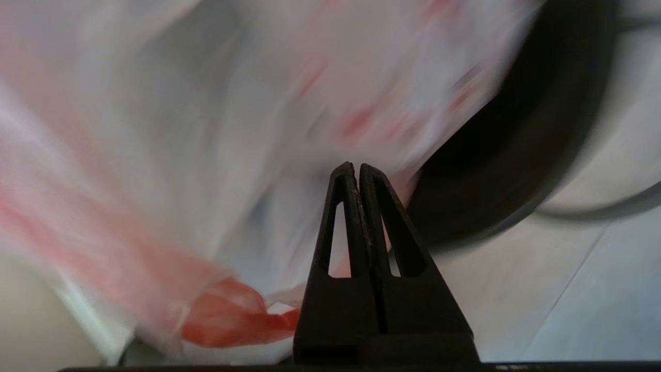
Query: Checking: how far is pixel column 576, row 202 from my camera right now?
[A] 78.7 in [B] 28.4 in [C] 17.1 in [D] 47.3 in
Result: C
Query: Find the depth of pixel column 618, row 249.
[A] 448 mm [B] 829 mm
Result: A
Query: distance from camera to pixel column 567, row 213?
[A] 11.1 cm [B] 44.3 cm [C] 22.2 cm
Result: B
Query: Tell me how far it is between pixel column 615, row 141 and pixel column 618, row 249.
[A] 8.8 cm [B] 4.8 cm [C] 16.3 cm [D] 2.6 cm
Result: C
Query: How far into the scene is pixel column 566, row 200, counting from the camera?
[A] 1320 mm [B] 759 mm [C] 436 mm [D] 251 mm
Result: C
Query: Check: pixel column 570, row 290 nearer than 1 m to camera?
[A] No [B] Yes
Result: B
